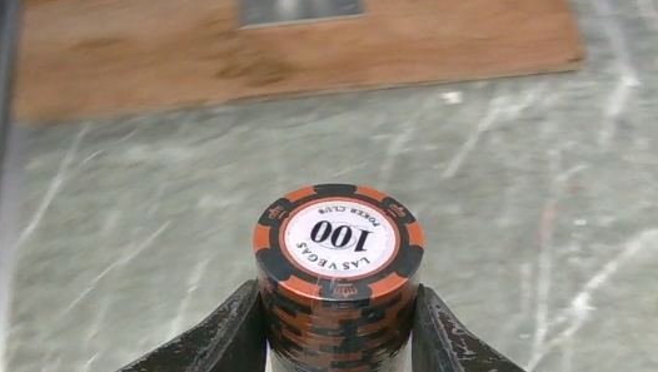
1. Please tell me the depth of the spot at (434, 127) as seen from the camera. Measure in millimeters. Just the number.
417
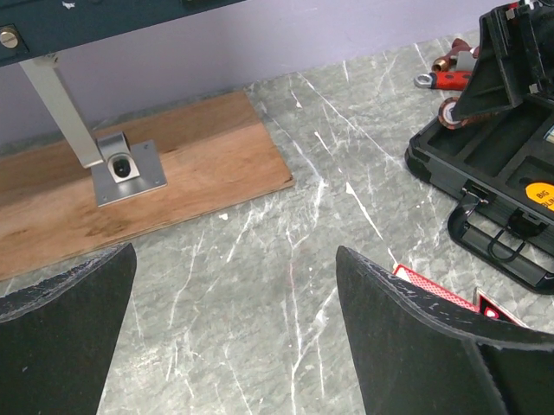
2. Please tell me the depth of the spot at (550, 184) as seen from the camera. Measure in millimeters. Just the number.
483
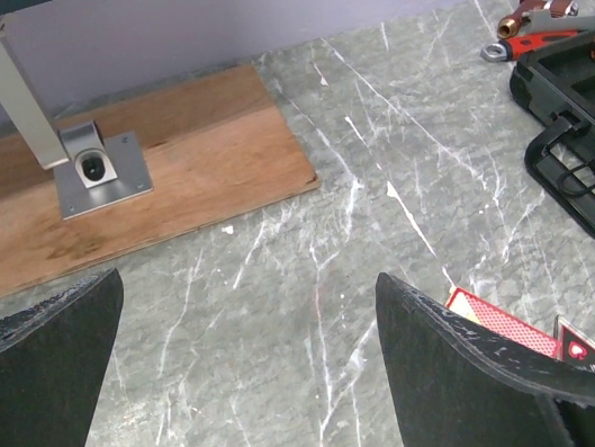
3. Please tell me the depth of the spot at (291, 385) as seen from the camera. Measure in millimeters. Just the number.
408
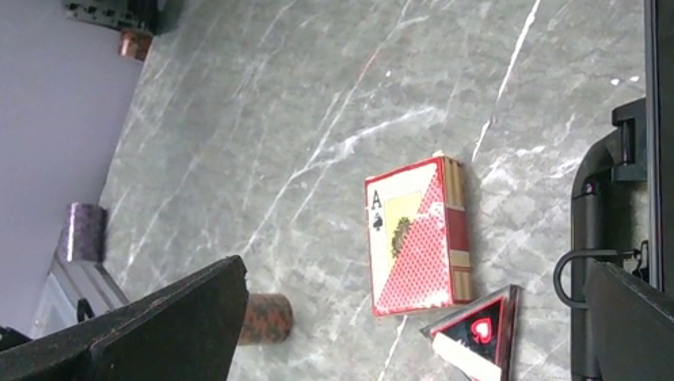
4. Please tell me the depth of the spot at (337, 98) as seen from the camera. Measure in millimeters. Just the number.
468
